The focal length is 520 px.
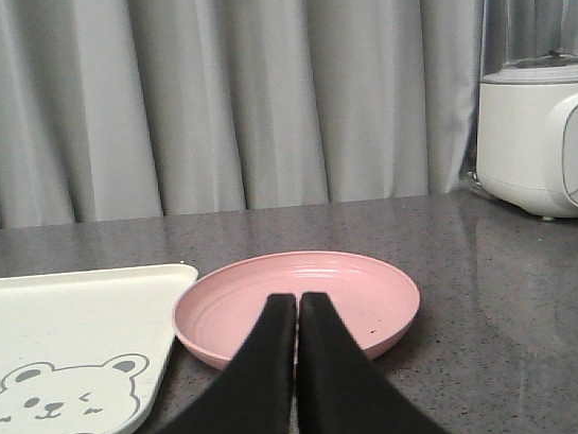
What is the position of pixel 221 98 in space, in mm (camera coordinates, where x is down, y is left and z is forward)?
(-171, 97, 753)

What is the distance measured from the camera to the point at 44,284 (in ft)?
1.823

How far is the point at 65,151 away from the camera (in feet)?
2.589

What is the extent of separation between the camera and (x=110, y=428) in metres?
0.328

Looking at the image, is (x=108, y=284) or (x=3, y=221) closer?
(x=108, y=284)

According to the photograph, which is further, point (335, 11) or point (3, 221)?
point (3, 221)

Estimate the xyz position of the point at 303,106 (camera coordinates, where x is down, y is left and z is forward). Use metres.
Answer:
(-0.161, -0.022, 0.760)

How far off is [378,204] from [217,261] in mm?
286

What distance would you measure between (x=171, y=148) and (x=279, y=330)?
72.9 centimetres

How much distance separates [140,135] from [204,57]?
0.479 feet

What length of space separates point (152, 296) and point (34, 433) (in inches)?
7.42

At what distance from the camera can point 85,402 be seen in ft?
1.168

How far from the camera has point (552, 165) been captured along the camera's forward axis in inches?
23.24

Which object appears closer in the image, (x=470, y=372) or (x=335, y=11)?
(x=470, y=372)

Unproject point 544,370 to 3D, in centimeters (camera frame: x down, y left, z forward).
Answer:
(10.3, -17.1, 35.5)

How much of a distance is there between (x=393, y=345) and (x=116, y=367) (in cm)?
20.6

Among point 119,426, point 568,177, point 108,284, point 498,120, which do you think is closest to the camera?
point 119,426

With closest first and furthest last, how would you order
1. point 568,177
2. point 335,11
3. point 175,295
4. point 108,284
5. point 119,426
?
point 119,426 < point 175,295 < point 108,284 < point 568,177 < point 335,11

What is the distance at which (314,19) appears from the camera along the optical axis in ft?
2.429

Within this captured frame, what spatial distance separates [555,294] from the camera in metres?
0.459

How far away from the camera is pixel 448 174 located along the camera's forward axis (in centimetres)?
80.1

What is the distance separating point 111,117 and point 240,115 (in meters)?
0.183

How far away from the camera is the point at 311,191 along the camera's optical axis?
80.4cm
